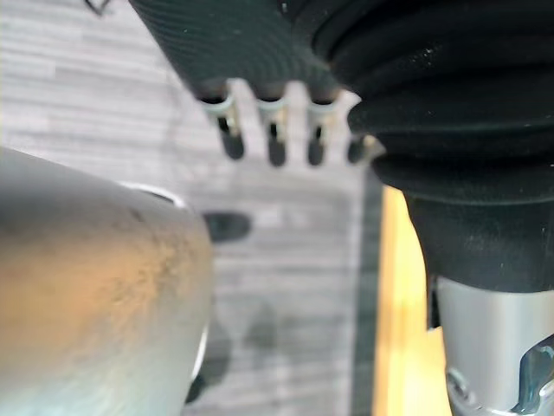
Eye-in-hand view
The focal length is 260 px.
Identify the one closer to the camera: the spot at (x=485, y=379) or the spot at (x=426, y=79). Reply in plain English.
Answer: The spot at (x=426, y=79) is closer.
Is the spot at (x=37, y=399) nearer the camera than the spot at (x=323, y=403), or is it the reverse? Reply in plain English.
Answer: The spot at (x=37, y=399) is the nearer one.
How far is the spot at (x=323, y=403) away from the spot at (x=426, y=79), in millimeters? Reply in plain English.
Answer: Estimated: 704 millimeters.
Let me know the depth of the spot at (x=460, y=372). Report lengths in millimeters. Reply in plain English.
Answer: Depth: 108 millimeters.
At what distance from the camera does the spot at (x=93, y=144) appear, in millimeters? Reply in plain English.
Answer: About 475 millimeters.
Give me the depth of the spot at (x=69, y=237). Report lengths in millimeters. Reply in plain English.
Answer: It's 75 millimeters away.
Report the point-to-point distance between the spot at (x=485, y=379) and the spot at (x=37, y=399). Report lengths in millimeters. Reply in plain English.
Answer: Close to 143 millimeters.
